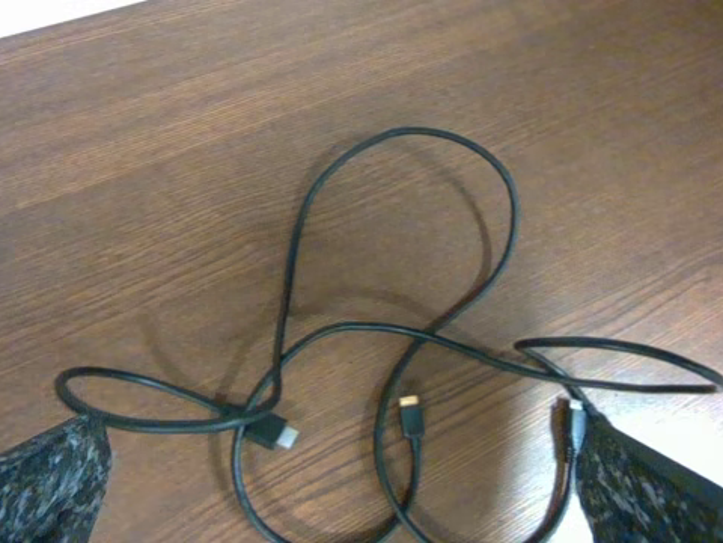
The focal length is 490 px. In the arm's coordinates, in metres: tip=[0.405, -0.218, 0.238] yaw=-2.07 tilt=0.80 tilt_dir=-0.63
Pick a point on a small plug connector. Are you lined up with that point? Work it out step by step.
Small plug connector: pixel (410, 409)
Spot straight below the gripper: (302, 443)
Offset right in the picture ≈ 0.071 m
Offset up in the picture ≈ 0.023 m
Picture right, in the arm's axes = (cos(yaw), sin(yaw)) = (cos(-2.07), sin(-2.07)) = (-0.479, -0.878)
Picture up, in the arm's axes = (-sin(yaw), cos(yaw)) = (0.878, -0.479)
Move = offset right × picture right + offset up × picture up = 0.071 × (-0.479, -0.878) + 0.023 × (0.878, -0.479) = (-0.014, -0.073) m
New position = tip + move = (0.405, -0.218) + (-0.014, -0.073) = (0.391, -0.291) m
Distance to move = √((-0.014)² + (-0.073)²) = 0.074 m
Lined up (within 0.02 m)? 0.074 ≥ 0.02, so no
